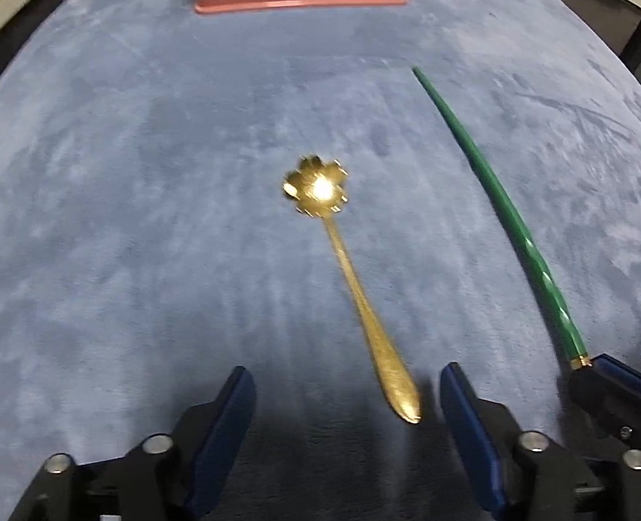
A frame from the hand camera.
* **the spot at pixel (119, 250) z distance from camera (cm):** 15
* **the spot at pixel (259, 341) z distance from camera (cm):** 14
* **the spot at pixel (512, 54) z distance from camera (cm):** 25
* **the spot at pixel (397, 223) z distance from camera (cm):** 17
